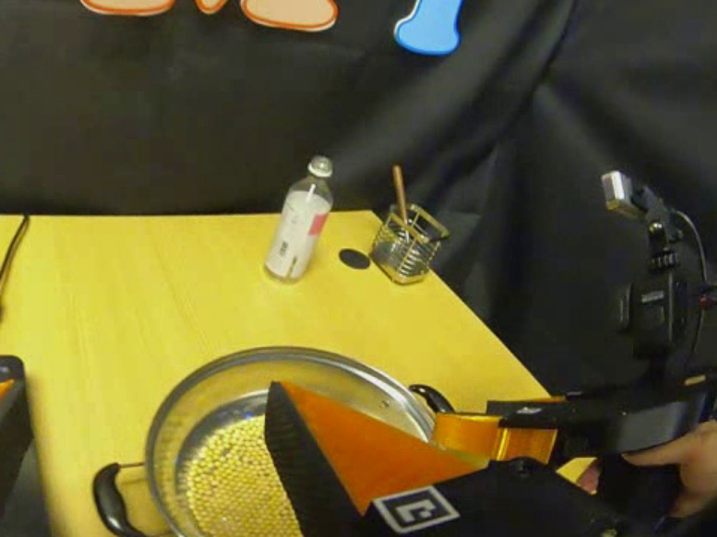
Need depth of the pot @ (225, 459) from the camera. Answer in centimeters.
36.2 cm
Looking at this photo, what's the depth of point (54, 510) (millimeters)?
282 mm
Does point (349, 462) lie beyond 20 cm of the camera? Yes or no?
No
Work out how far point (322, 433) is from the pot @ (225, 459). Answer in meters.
0.281 m
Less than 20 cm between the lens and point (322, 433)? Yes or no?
Yes
